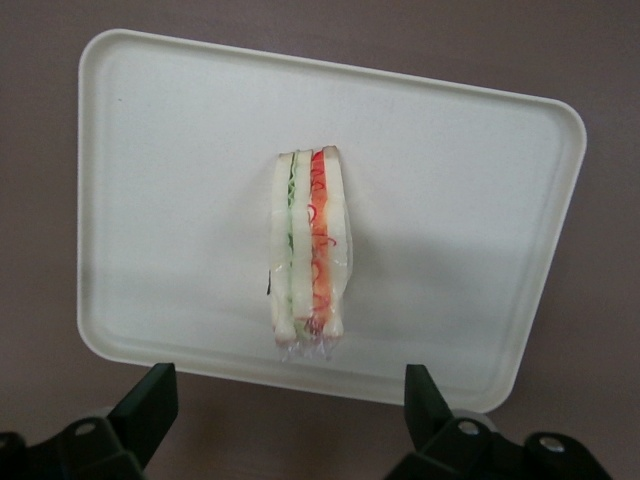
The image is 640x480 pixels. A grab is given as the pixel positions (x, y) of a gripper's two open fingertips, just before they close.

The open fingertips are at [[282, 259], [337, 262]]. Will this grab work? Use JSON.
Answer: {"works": false, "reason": "too_narrow"}

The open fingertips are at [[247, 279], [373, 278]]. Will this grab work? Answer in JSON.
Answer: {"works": true}

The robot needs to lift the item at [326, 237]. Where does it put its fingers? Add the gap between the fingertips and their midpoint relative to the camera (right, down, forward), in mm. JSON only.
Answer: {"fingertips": [[254, 260], [366, 261]], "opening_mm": 72, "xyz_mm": [-8, 10, 250]}

